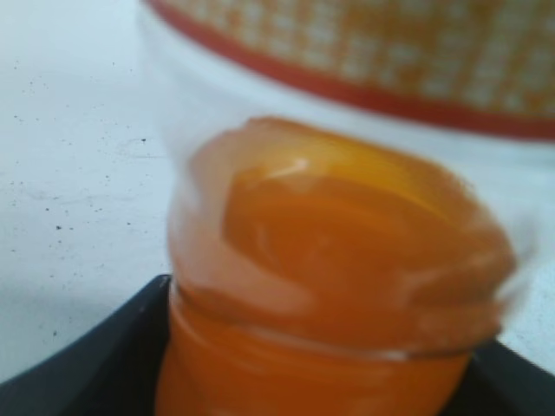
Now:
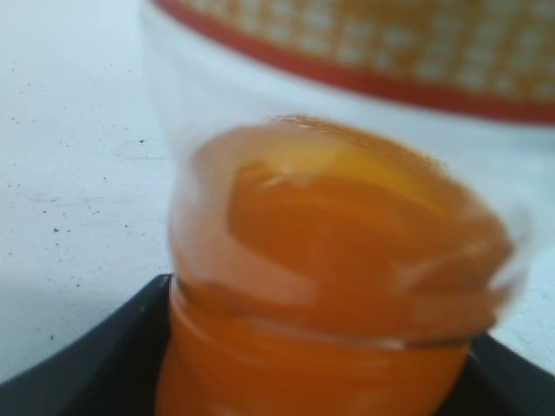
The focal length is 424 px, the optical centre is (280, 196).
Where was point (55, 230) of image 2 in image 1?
[58, 227]
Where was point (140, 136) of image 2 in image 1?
[142, 135]
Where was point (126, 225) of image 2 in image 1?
[128, 223]
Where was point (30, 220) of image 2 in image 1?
[33, 217]
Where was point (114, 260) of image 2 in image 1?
[116, 257]
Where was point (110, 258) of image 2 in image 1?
[113, 256]
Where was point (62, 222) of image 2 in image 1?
[64, 220]
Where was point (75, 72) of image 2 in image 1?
[76, 71]
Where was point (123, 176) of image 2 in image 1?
[125, 174]
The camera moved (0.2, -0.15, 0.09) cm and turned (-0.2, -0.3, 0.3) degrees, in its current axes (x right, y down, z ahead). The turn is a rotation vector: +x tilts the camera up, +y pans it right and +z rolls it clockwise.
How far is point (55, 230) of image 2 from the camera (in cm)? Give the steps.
Match in image 1: (58, 227)
Lens distortion: small
Corrected for the turn = (58, 227) rotated by (0.2, 0.3, -0.3) degrees = (61, 227)
Shift in x = 61 - 55 = 6 px, too small to triangulate
Depth ≈ 20.1 cm
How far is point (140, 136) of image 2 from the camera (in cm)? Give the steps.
Match in image 1: (142, 135)
Lens distortion: small
Corrected for the turn = (142, 135) rotated by (0.2, 0.3, -0.3) degrees = (144, 134)
Shift in x = 144 - 140 = 4 px, too small to triangulate
Depth ≈ 26.6 cm
